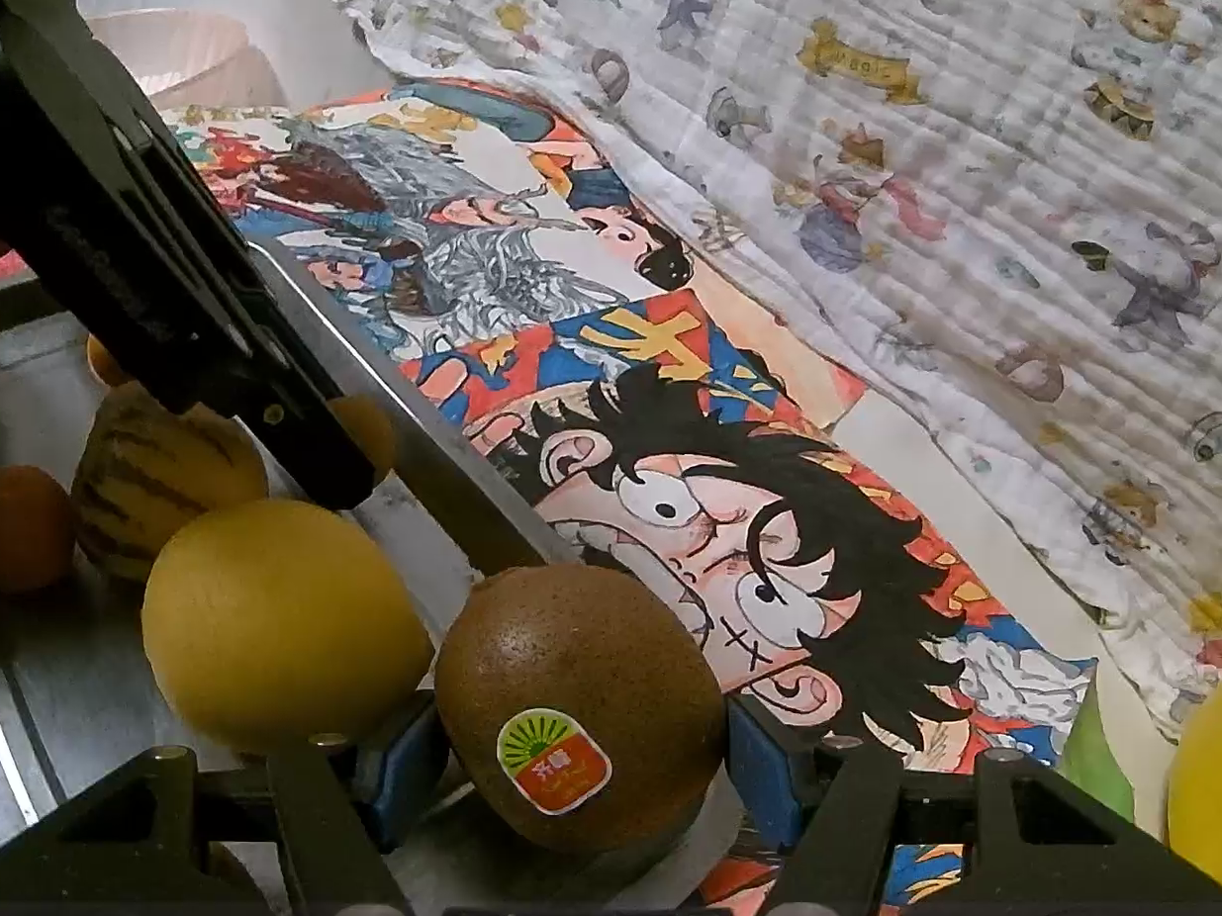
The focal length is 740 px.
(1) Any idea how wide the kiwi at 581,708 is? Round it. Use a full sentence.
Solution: The estimated width of the kiwi at 581,708 is 5 centimetres.
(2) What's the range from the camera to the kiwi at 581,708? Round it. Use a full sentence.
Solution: Looking through the camera, the kiwi at 581,708 is about 12 centimetres away.
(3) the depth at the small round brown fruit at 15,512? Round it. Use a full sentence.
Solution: The distance between the lens and the small round brown fruit at 15,512 is 14 centimetres.
